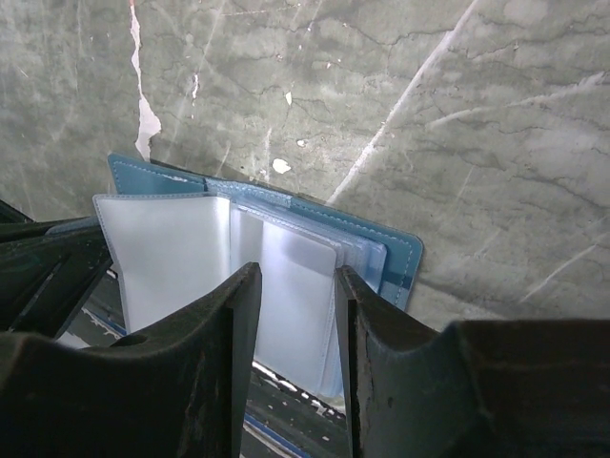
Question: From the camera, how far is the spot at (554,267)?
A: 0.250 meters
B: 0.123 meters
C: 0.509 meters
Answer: B

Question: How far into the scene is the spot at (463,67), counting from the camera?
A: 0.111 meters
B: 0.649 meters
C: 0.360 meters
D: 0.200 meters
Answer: A

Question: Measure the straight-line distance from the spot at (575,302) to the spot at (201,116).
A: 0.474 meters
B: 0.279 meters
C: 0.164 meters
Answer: C

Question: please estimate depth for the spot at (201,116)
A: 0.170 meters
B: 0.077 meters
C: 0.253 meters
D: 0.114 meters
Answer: A

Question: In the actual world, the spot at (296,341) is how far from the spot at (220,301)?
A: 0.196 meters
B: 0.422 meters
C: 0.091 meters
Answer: C

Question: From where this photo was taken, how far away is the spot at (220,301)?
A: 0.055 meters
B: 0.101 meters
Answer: B

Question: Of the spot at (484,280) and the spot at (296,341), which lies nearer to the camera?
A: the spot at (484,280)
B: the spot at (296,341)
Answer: A

